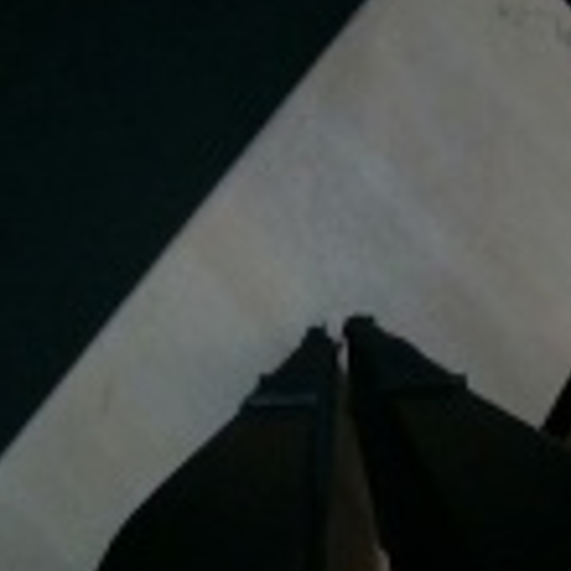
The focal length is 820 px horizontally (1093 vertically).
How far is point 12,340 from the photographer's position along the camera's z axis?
0.25 metres

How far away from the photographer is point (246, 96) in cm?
28.0

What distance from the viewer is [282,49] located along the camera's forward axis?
28.5cm

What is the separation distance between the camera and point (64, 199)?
0.26 metres

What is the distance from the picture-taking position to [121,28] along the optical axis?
0.27m

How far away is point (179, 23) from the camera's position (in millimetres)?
279

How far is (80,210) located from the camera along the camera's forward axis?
0.26 meters

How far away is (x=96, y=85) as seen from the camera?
0.886 feet

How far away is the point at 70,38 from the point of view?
270 millimetres
